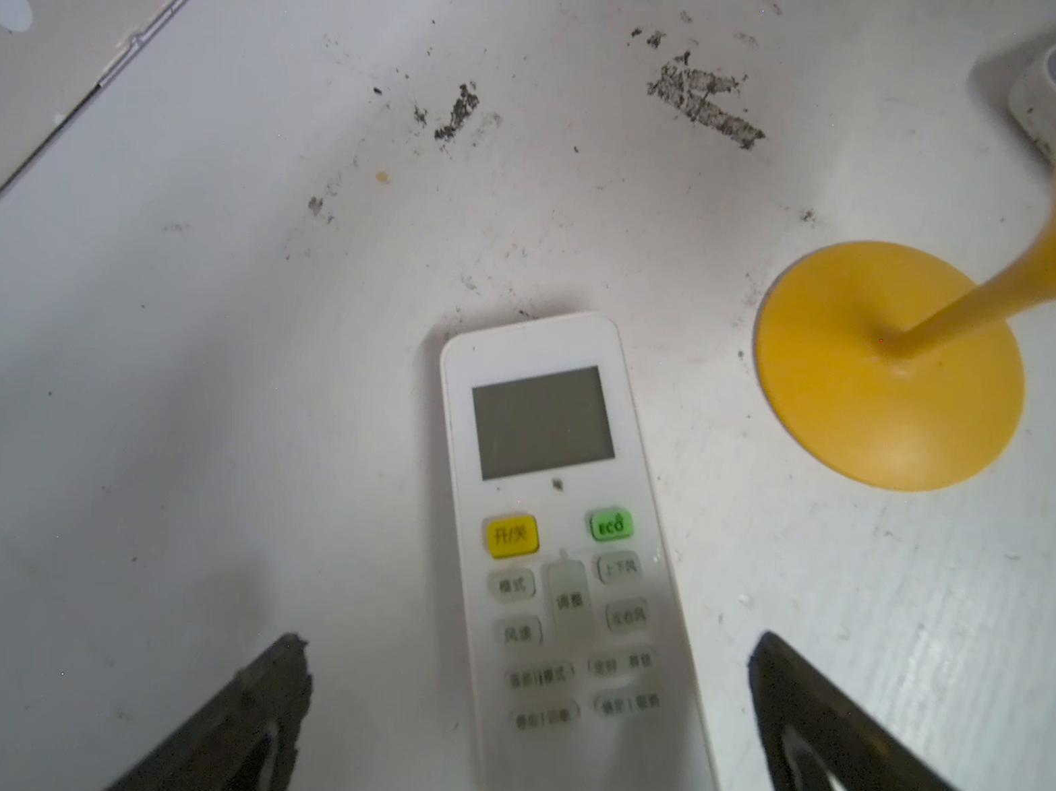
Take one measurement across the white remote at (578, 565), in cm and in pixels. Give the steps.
Actual size ≈ 5.3 cm
Edge pixels: (461, 577), (667, 556)
Apparent size = √((667 − 461)² + (577 − 556)²) = 207 px
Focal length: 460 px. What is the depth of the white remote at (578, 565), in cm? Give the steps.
Depth = focal length × actual size ÷ apparent size = 460 × 5.3 ÷ 207 = 11.8 cm
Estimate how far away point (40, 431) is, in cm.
15.6
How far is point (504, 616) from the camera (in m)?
0.11
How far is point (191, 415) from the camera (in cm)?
15.3
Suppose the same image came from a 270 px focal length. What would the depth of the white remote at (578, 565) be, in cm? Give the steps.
Depth = focal length × actual size ÷ apparent size = 270 × 5.3 ÷ 207 = 6.9 cm
